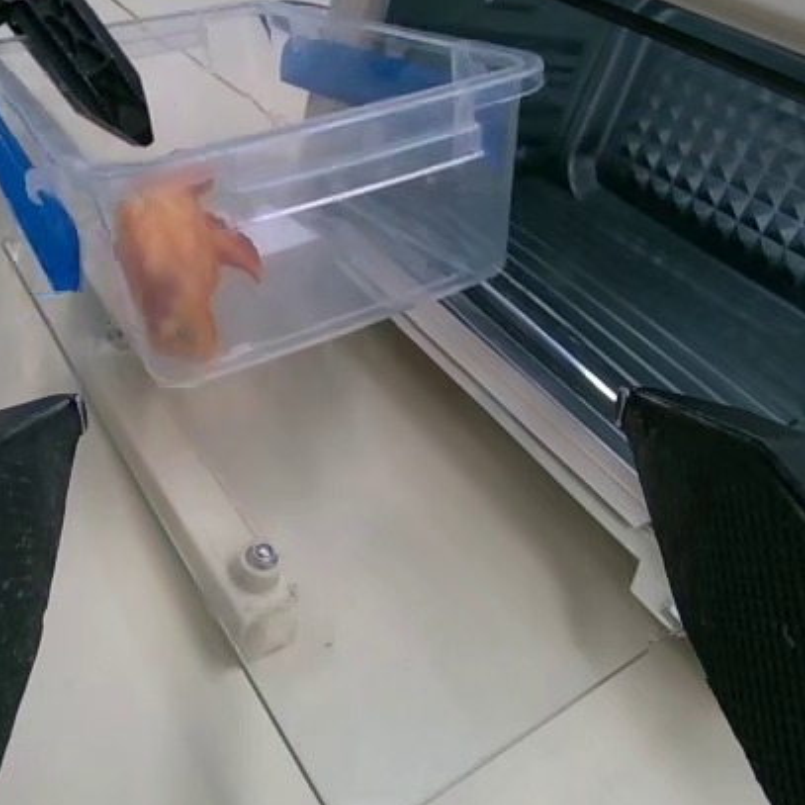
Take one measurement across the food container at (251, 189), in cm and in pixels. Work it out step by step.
Physical size ≈ 15.2 cm
Edges: (20, 224), (511, 151)
Size in pixels = √((511 - 20)² + (224 - 151)²) = 496 px
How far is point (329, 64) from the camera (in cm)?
31.3
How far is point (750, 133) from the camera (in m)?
0.39
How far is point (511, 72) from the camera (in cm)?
22.5
